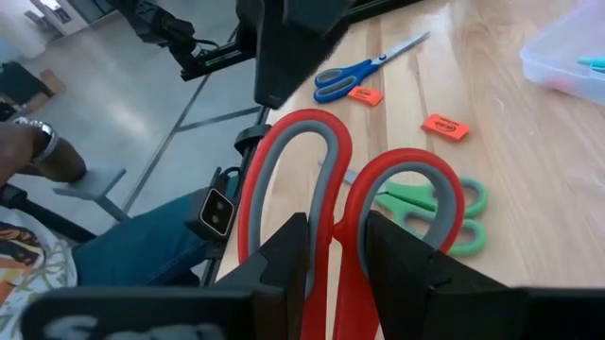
The spot at pixel (541, 239) — depth? 8.8 inches
Estimate the distance between the camera and the spot at pixel (370, 101). 15.7 inches
How far off is the spot at pixel (463, 103) from whoever took this picture? 13.3 inches
how much further back is the spot at pixel (66, 19) compared to the spot at pixel (220, 38) 60.7 inches
The spot at pixel (563, 147) is how far from the camera? 10.3 inches
camera to the spot at pixel (239, 191) distance pls 15.4 inches
